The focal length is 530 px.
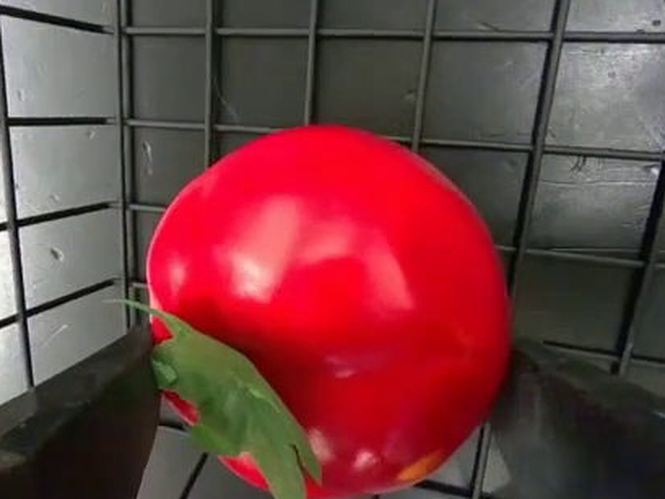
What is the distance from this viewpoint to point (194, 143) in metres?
0.15

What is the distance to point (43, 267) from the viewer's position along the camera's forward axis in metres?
0.17

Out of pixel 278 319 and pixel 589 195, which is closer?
pixel 278 319

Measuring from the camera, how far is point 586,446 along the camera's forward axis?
77 millimetres

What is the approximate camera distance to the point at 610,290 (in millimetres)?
134

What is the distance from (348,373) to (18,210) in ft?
0.45

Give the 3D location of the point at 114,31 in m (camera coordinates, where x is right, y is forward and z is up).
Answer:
(-0.061, 0.141, 0.061)

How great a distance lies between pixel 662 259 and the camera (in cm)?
13.1

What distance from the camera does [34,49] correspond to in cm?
14.7

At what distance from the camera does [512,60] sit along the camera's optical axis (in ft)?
0.41

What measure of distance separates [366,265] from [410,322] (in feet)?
0.04

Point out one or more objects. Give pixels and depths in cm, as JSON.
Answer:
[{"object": "green leaf", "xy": [231, 394], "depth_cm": 7.7}]

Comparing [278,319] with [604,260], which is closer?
[278,319]

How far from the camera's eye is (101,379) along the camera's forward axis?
0.07m

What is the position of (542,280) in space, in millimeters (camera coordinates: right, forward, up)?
(52, 137, -8)

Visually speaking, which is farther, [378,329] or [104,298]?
[104,298]

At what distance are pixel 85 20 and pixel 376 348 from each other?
0.13 meters

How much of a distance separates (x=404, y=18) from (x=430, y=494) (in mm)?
132
